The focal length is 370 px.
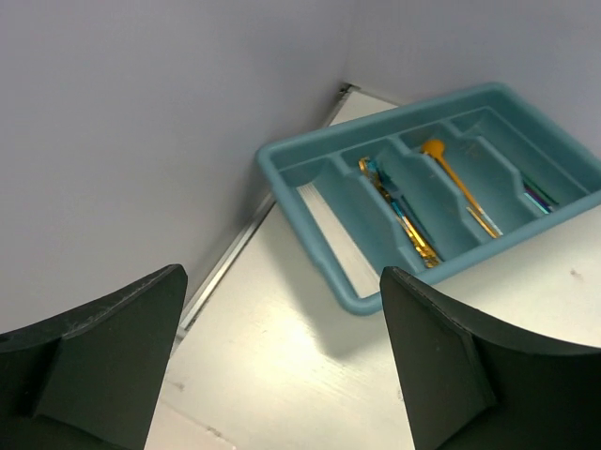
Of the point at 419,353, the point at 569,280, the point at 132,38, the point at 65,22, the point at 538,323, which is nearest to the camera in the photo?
the point at 419,353

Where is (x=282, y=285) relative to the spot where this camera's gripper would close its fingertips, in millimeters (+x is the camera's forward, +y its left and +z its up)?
(380, 16, -62)

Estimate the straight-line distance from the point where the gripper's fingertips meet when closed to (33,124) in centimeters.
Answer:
19.0

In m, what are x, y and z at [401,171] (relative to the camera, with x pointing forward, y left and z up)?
(0.624, -0.178, 0.102)

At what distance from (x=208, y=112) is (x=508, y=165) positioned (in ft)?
1.569

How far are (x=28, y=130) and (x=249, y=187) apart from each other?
368 mm

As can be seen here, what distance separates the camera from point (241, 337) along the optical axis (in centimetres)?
48.2

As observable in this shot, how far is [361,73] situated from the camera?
799 mm

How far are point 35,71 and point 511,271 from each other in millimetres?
616

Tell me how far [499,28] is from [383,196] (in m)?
0.356

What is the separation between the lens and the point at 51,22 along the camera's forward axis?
0.207m

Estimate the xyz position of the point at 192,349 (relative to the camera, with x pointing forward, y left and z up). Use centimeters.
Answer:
(47.0, 13.5, -15.2)

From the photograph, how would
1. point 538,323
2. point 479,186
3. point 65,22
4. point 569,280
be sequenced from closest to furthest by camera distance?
1. point 65,22
2. point 538,323
3. point 569,280
4. point 479,186

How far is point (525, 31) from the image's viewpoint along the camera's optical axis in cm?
60.9

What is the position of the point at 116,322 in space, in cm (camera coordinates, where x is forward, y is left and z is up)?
(9.5, 4.7, -2.4)

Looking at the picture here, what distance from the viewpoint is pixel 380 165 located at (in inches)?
25.46

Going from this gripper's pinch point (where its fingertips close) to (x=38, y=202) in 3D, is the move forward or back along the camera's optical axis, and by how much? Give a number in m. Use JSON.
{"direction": "forward", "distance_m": 0.097}

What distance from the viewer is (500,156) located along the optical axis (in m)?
0.596

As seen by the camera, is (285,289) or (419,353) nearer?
(419,353)

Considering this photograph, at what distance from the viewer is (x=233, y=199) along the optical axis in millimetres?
542

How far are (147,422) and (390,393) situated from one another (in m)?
0.399

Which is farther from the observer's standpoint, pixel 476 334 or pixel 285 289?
pixel 285 289

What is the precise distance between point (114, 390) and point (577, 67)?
2.632 ft

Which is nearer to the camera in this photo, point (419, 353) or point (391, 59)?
point (419, 353)

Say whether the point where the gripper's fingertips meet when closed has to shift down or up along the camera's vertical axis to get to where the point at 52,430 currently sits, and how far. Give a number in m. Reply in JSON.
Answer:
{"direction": "down", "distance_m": 0.023}

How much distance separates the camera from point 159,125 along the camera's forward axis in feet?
1.070

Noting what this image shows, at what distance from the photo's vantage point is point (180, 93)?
1.095 feet
